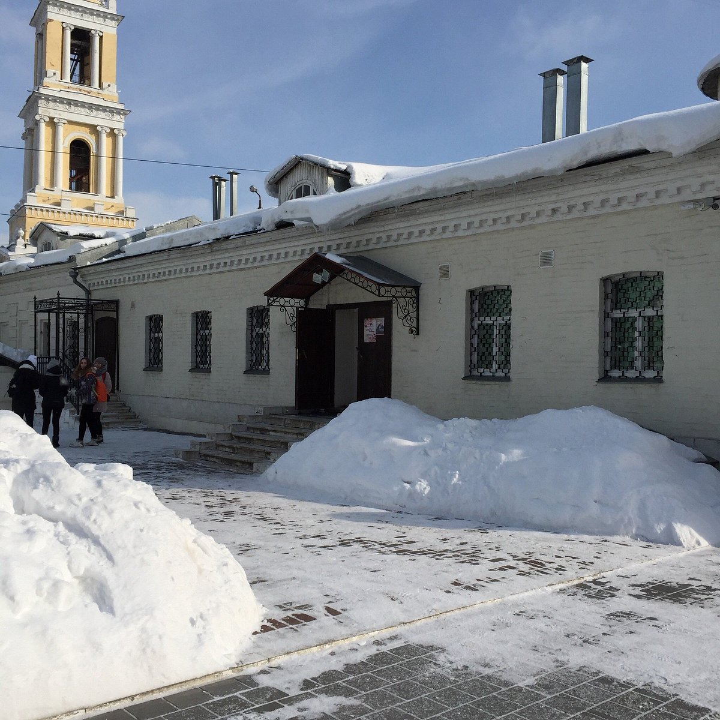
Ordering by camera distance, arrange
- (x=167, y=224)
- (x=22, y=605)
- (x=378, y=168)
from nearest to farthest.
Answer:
(x=22, y=605), (x=378, y=168), (x=167, y=224)

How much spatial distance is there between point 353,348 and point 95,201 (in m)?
29.1

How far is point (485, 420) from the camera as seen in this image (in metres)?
10.0

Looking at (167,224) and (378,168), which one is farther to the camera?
(167,224)

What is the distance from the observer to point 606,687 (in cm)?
385

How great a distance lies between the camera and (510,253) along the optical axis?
11.0m

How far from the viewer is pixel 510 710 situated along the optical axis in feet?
11.8

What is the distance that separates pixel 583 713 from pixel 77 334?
20476 mm

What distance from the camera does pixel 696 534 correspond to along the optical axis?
715cm

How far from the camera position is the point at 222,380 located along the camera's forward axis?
1650 cm

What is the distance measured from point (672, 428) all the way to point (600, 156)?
3413 mm

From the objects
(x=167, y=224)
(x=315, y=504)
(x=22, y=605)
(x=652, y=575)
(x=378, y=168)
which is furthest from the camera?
(x=167, y=224)

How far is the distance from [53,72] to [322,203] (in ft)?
103

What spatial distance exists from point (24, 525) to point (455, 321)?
833 cm

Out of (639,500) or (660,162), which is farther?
(660,162)

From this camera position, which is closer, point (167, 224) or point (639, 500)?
point (639, 500)

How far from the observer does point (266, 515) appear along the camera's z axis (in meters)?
8.34

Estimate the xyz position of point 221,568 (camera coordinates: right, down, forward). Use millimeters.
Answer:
(-882, 1329, 4863)

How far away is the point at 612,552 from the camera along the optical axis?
671cm

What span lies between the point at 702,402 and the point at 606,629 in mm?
5002

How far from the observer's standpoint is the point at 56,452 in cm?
581

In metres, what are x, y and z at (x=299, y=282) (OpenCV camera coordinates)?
(-1.06, -1.36, 13.42)

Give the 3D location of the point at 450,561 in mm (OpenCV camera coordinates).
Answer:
(759, 1680, 6367)
